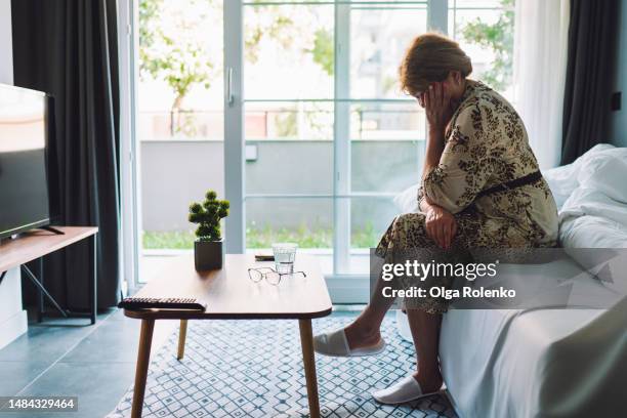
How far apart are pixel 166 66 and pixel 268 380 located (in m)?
5.53

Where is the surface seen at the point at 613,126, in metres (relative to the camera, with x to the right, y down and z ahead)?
(1.57, -0.43, 3.02)

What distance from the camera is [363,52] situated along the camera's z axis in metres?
3.30

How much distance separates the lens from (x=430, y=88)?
2006mm

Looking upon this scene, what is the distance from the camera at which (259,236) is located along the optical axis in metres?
3.41

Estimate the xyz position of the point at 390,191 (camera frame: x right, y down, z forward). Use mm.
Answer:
(453, -105, 3387)

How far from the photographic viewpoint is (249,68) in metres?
3.31

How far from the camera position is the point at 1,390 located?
2082mm

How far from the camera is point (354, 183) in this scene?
3.38 metres

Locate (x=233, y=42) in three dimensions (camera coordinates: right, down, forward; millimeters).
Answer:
(-448, -928, 3223)

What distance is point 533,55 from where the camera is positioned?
3.13 meters

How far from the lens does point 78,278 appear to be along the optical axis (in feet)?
10.3

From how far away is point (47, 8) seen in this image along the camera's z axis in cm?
303

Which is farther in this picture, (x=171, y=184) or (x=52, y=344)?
(x=171, y=184)

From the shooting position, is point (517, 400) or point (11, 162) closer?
point (517, 400)

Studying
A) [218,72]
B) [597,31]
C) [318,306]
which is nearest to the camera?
[318,306]

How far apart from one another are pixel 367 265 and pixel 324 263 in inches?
10.0

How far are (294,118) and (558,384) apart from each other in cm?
240

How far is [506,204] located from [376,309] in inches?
22.3

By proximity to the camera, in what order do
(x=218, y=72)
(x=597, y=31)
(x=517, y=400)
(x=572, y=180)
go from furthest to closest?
(x=218, y=72) > (x=597, y=31) > (x=572, y=180) > (x=517, y=400)

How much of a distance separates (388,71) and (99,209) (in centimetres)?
179

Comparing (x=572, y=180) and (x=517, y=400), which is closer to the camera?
(x=517, y=400)

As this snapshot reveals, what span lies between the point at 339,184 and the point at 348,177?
0.07 m
